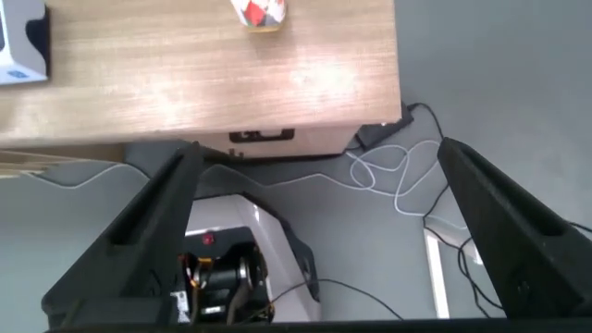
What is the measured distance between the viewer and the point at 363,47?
389mm

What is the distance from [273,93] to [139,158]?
93.8cm

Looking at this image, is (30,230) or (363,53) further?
(30,230)

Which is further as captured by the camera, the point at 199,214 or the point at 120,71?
the point at 199,214

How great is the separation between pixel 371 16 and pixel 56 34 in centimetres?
43.3

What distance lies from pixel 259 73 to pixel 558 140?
118.0cm

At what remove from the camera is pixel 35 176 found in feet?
3.85

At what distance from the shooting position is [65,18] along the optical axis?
0.42 m

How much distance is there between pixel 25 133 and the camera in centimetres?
41.2

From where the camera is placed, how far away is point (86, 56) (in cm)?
41.4

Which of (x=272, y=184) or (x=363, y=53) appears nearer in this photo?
(x=363, y=53)

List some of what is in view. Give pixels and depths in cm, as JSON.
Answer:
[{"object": "bottle", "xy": [258, 14], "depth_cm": 35.0}]

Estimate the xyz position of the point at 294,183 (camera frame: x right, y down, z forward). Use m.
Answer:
(-0.001, 0.060, 1.145)

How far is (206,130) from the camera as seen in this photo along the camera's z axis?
40.1 cm

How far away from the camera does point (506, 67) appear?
1.09m

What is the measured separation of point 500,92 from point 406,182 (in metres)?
0.47

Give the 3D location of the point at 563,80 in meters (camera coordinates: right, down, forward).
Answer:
(0.957, -0.314, 1.071)

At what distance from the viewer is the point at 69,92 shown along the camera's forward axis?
1.354 ft
